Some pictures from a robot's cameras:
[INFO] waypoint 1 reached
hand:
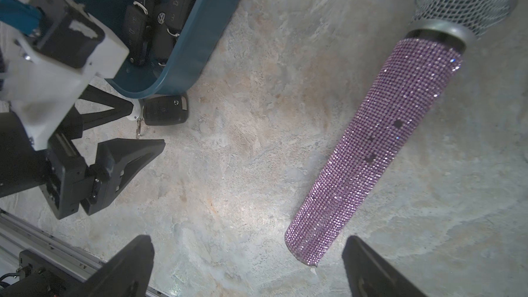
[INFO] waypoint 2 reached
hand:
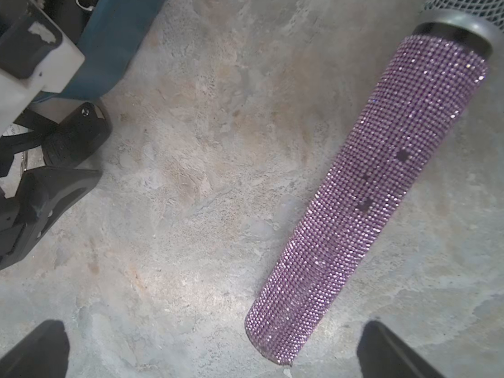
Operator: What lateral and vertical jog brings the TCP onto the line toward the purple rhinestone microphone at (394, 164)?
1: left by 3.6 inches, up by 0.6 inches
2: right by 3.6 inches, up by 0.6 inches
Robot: 2
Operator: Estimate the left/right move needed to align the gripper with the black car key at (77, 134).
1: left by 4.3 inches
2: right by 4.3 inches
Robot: 1
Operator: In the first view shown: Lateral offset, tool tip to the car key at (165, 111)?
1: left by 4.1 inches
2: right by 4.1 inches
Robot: 1
